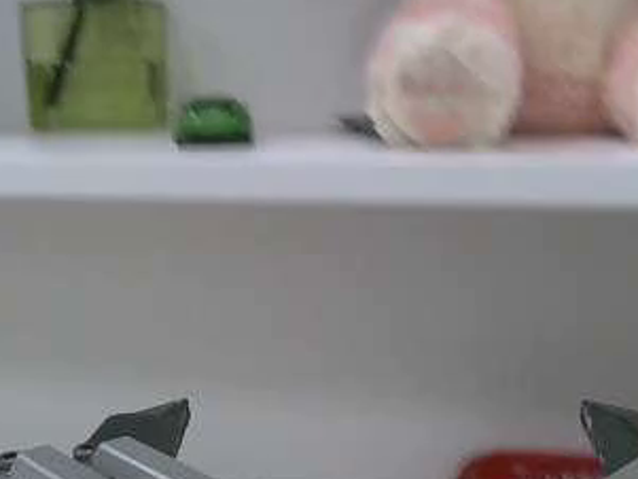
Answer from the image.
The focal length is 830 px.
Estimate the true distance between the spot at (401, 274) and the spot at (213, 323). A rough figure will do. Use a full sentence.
The 3D distance between the spot at (401, 274) and the spot at (213, 323) comes to 6 in.
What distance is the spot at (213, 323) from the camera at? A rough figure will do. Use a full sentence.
The spot at (213, 323) is at a depth of 25 in.
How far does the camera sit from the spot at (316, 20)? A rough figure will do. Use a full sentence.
The scene depth at the spot at (316, 20) is 23 in.
